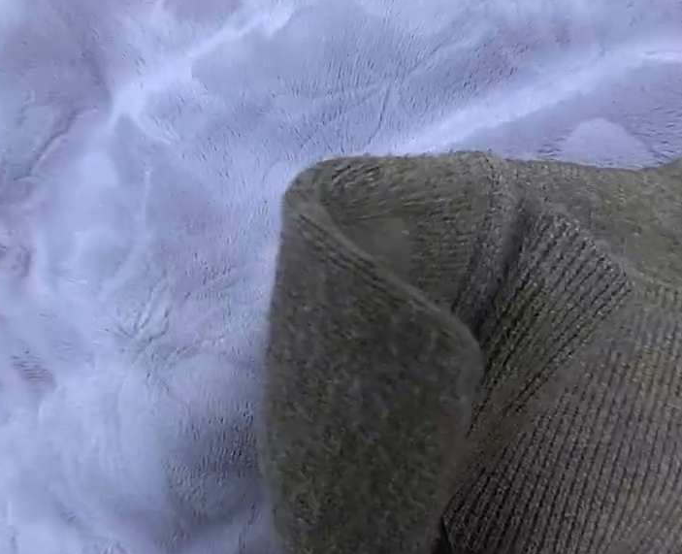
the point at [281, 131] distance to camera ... 0.18 m
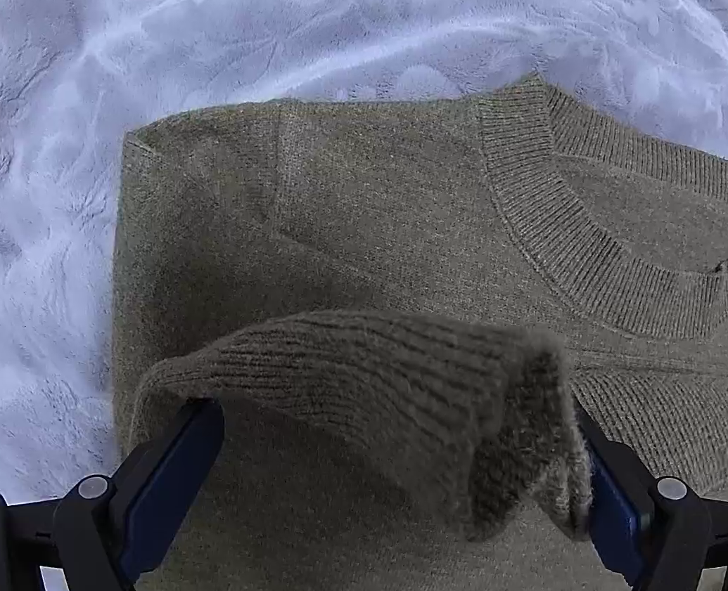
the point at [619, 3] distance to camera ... 0.15 m
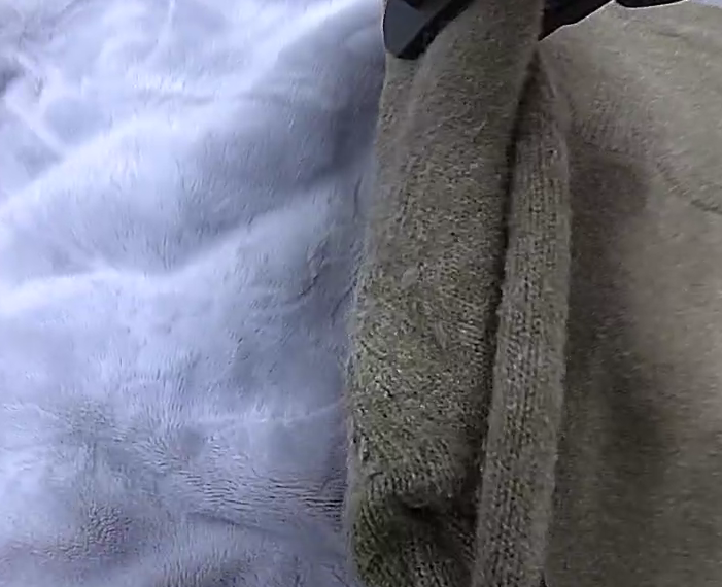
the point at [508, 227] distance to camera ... 0.10 m
